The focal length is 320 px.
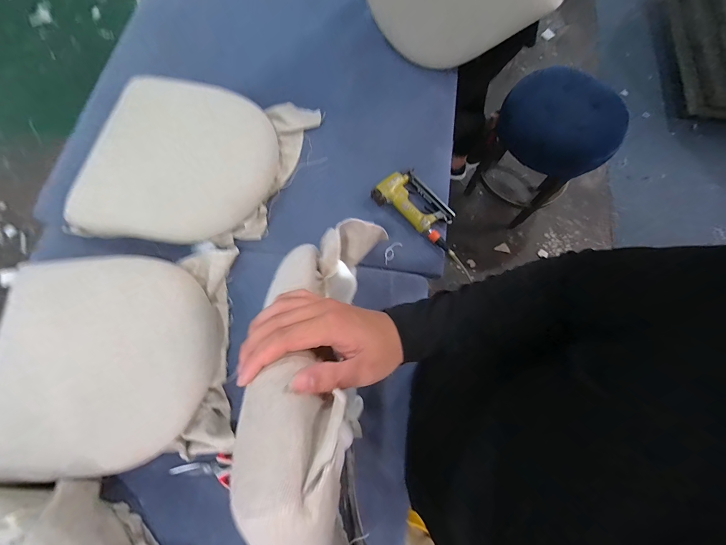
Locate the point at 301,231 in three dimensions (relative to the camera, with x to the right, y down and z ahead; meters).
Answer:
(-0.170, -0.114, 0.879)

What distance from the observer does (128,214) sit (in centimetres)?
78.2

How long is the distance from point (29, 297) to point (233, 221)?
1.494 ft

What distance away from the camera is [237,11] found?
106.1 centimetres

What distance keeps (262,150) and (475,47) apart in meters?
0.801

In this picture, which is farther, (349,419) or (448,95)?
(448,95)

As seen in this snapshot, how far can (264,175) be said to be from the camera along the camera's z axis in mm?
839

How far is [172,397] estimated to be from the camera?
2.147 feet

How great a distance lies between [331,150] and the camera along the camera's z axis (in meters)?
0.936

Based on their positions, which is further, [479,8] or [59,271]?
[479,8]

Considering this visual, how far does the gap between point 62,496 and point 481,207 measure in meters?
1.790

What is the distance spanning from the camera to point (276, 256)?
830 millimetres

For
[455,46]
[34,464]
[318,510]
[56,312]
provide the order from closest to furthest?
[318,510] < [34,464] < [56,312] < [455,46]

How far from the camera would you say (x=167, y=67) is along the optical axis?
1055mm

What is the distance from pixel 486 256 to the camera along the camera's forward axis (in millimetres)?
1634

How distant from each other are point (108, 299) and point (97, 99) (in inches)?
27.76

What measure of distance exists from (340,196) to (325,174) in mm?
75

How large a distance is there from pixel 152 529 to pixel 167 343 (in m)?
0.372

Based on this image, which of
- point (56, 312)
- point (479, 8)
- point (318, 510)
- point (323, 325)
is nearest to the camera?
point (318, 510)

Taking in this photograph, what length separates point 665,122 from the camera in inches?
68.12

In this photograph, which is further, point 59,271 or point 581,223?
point 581,223

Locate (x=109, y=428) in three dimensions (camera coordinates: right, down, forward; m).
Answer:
(-0.505, 0.310, 0.634)

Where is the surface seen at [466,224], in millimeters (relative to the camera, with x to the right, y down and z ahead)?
(543, -252, 1674)
